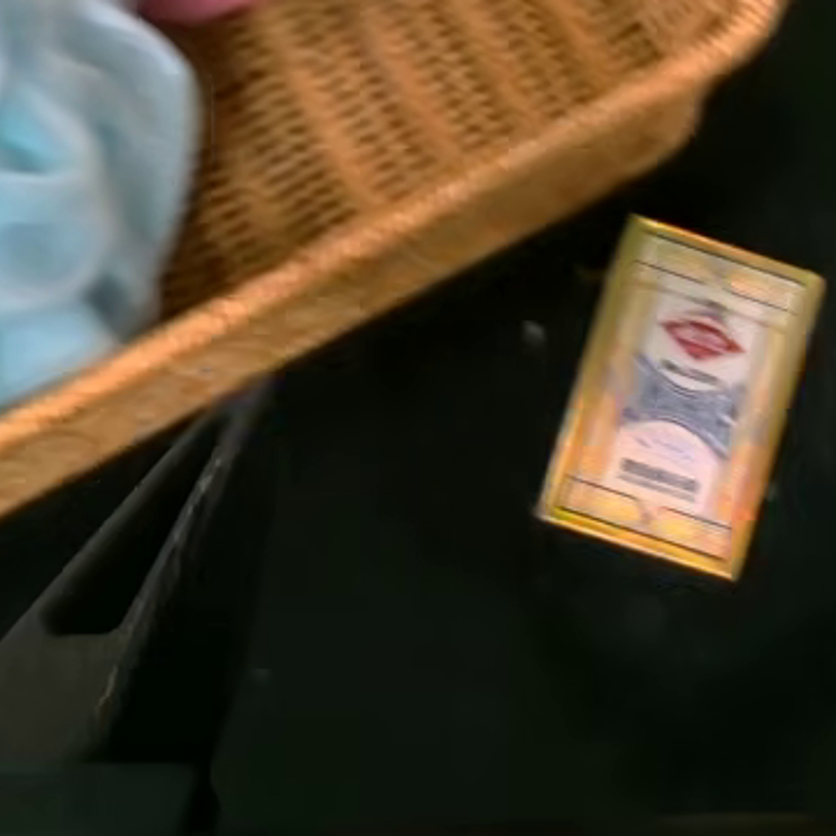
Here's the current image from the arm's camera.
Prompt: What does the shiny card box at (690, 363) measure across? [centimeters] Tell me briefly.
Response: In reality, the shiny card box at (690, 363) is 6.2 cm wide.

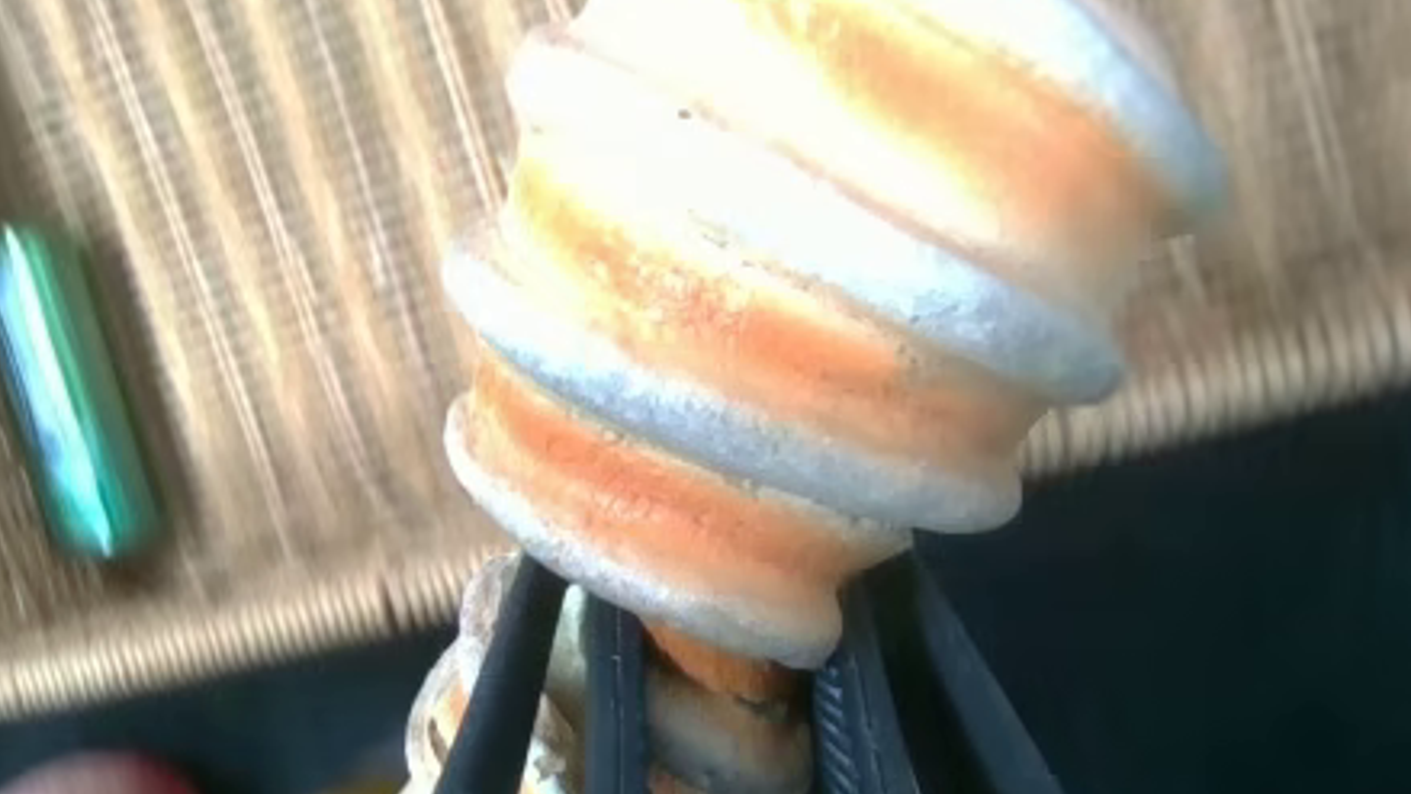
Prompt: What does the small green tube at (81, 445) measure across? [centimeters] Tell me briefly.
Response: In reality, the small green tube at (81, 445) is 2.8 cm wide.

